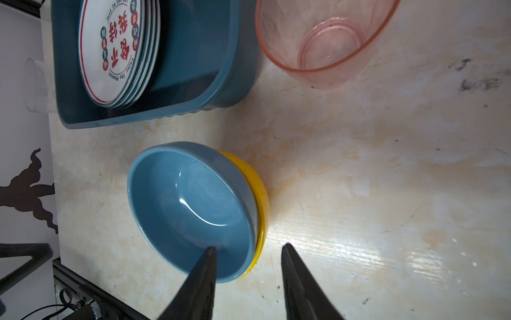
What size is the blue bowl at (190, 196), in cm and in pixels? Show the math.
Actual span ≈ 11.0 cm
Edge pixels: (163, 144), (231, 280)
Span in pixels = sqrt((231 - 163)^2 + (280 - 144)^2) = 152 px
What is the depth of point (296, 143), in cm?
17.9
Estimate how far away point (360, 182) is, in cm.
15.5
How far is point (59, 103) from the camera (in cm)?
29.0
